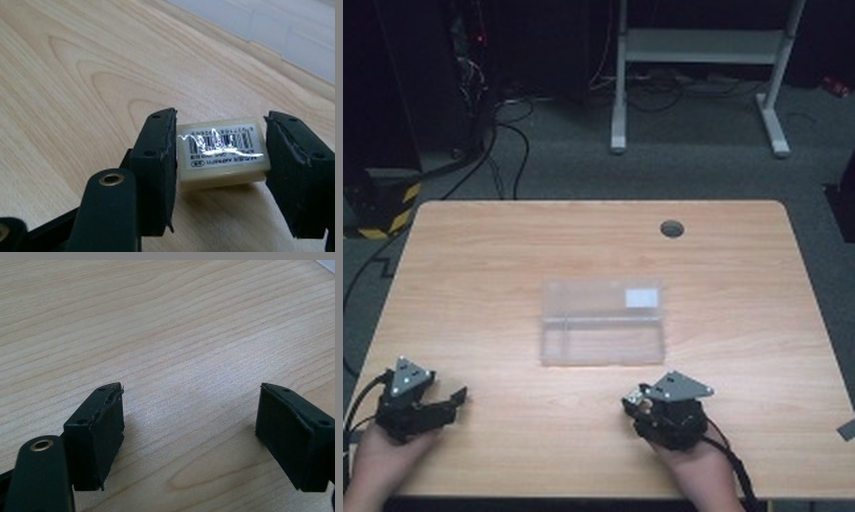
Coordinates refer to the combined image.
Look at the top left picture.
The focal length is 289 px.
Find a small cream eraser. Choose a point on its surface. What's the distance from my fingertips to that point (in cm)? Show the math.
Where the fingertips would meet: pixel (220, 141), depth ≈ 11.2 cm
Small cream eraser: pixel (220, 151), depth ≈ 9.2 cm
Ahead = object depth − fingertip depth = 9.2 − 11.2 = -2.0 cm
Right of the fingertips ≈ -0.2 cm
Down from the fingertips ≈ 0.2 cm
Distance = √(ahead² + right² + down²) = √((-2.0)² + (-0.2)² + 0.2²) = 2.0 cm
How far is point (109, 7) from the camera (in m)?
0.19
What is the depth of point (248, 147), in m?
0.09
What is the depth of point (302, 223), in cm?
7.6
